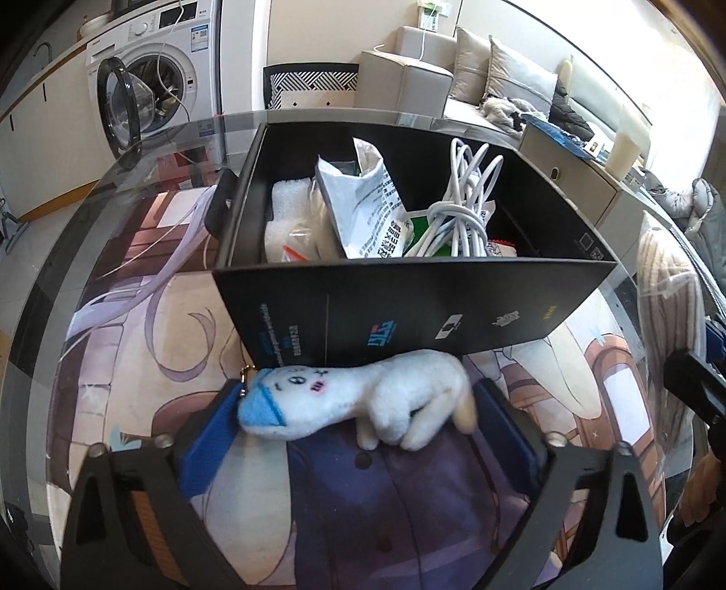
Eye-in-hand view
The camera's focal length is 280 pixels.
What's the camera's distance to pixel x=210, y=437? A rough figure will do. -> 7 cm
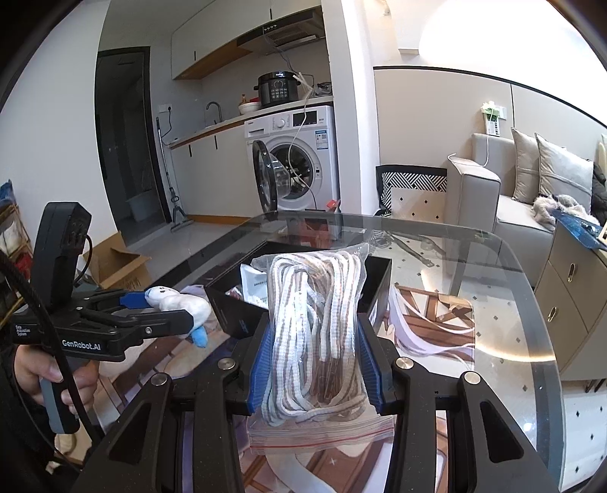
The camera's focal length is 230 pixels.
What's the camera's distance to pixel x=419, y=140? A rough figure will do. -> 137 cm
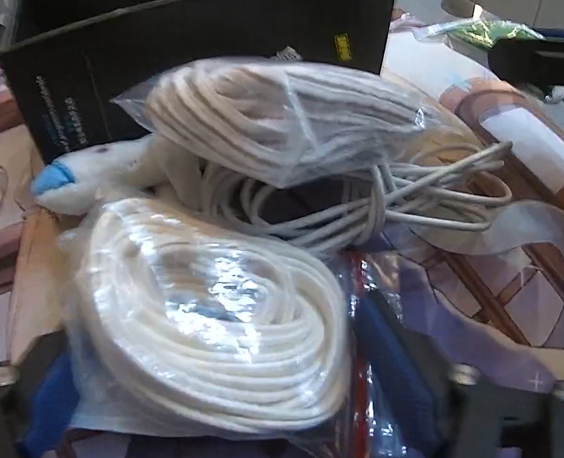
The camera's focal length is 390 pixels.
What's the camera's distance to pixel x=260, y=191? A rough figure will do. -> 14 cm
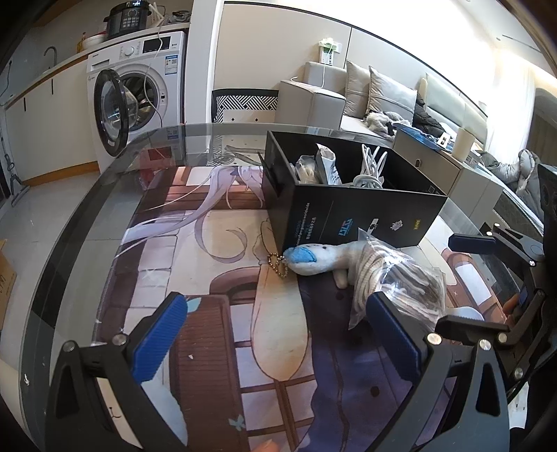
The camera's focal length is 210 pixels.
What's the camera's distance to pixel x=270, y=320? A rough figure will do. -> 14 cm
